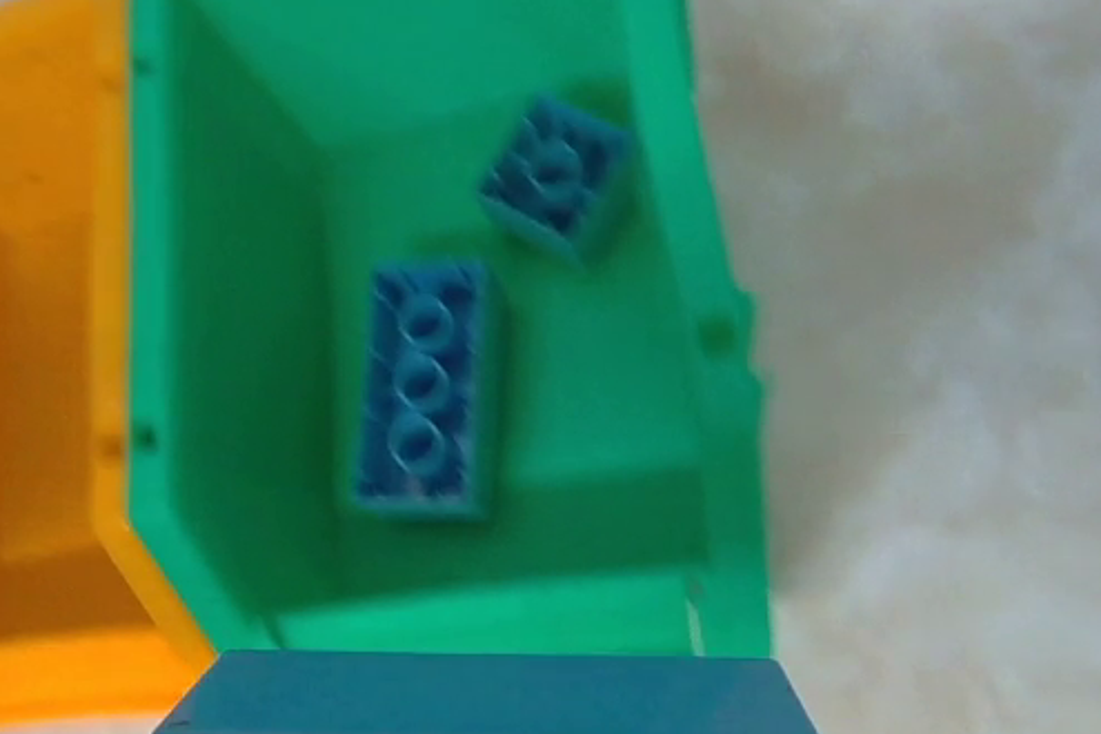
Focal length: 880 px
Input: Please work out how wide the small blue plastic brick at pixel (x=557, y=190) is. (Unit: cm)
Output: roughly 3.5 cm
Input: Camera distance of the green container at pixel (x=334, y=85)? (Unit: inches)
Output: 9.7 in or so.
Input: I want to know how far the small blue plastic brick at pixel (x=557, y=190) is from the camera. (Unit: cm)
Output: 22.4 cm.
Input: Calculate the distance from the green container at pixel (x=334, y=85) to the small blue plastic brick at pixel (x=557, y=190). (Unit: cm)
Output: Straight line: 7.5 cm.
